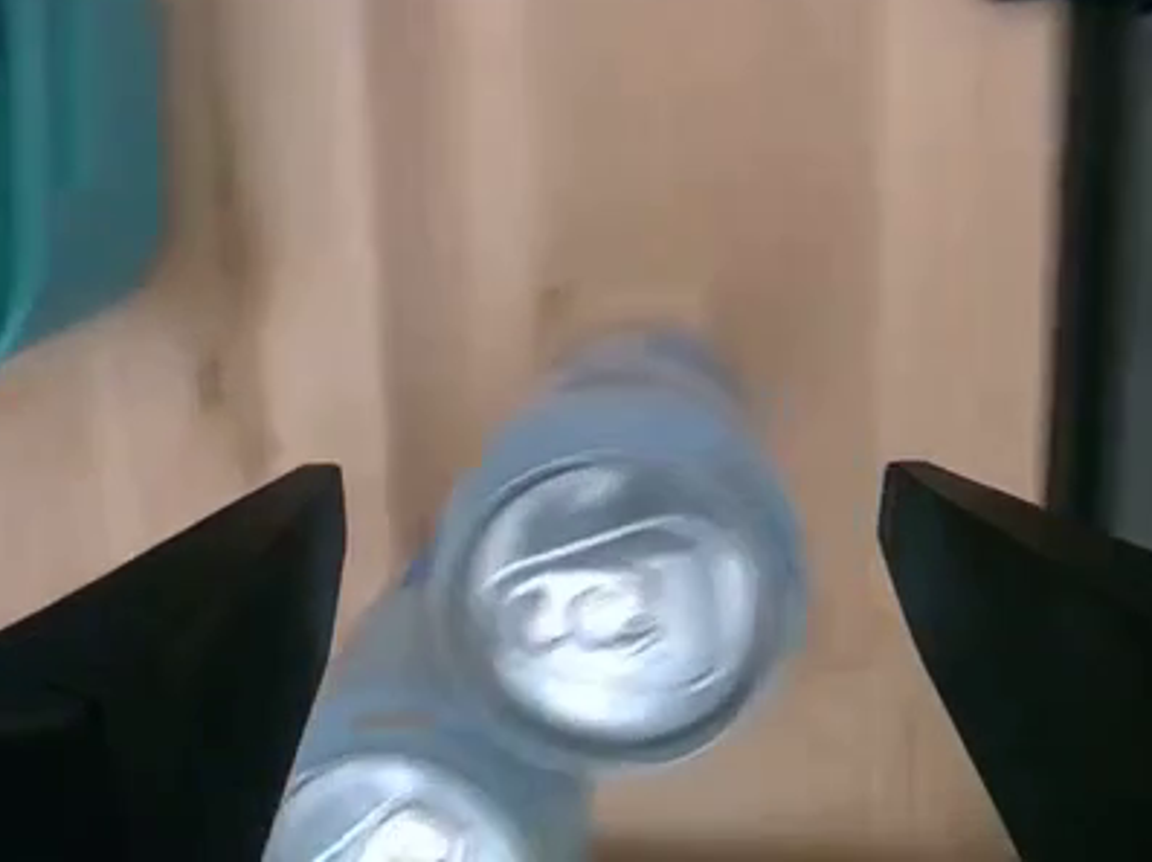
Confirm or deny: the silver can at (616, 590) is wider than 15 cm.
No
